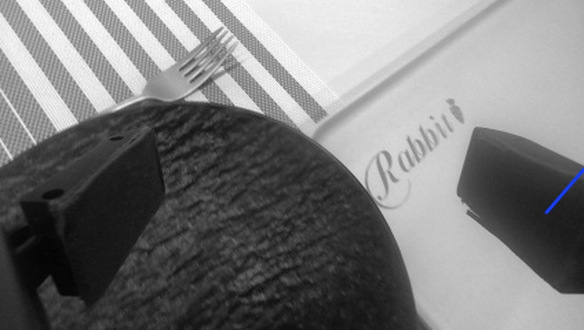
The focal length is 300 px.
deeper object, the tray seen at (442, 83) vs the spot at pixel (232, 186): the tray seen at (442, 83)
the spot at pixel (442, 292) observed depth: 163mm
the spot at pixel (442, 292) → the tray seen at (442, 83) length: 143mm
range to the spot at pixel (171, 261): 140mm
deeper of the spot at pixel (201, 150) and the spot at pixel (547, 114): the spot at pixel (547, 114)
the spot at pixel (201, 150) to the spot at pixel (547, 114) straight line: 245mm
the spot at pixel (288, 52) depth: 211mm
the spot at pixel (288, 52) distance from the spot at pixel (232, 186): 111mm
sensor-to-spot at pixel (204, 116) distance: 159mm
